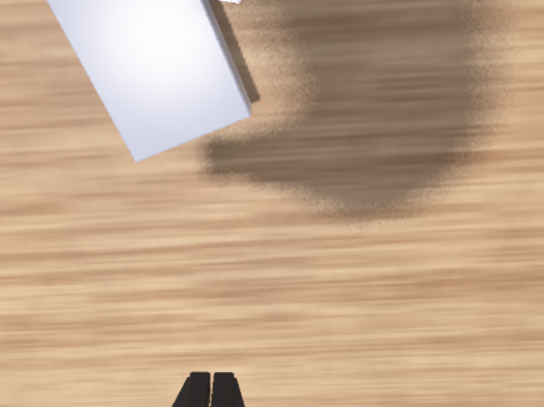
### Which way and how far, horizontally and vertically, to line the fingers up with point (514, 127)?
0.143 meters right, 0.032 meters up

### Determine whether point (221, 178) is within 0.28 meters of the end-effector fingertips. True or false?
true

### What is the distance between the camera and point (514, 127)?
0.238 meters

